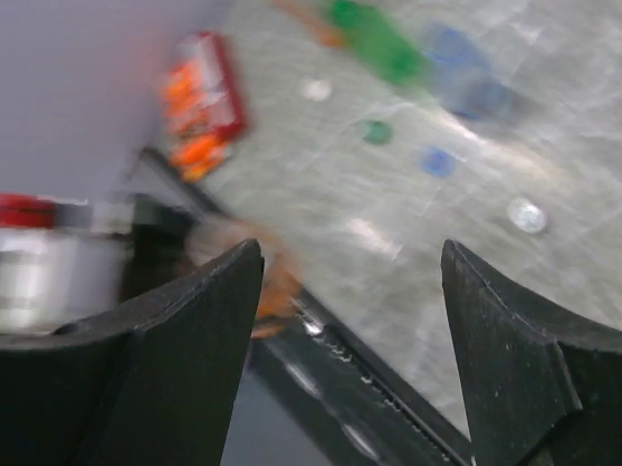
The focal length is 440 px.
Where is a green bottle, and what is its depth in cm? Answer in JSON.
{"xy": [375, 41], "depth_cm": 48.4}
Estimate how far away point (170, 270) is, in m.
0.314
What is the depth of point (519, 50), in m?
0.497
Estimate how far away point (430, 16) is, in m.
0.557
